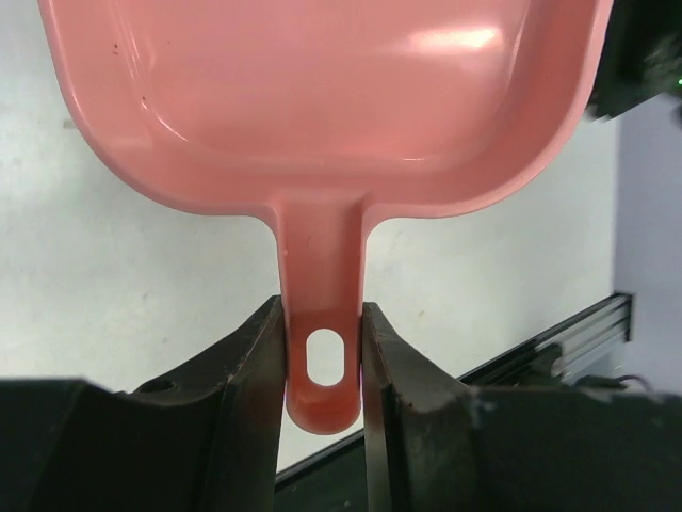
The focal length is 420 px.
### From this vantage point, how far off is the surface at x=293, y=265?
The surface at x=293, y=265 is at a depth of 128mm.

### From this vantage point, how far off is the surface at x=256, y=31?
The surface at x=256, y=31 is at a depth of 127mm.

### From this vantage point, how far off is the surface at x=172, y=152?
The surface at x=172, y=152 is at a depth of 135mm.

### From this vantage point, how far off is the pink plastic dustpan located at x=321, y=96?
The pink plastic dustpan located at x=321, y=96 is at a depth of 134mm.

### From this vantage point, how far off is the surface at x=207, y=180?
The surface at x=207, y=180 is at a depth of 130mm.

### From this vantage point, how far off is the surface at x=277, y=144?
The surface at x=277, y=144 is at a depth of 137mm.

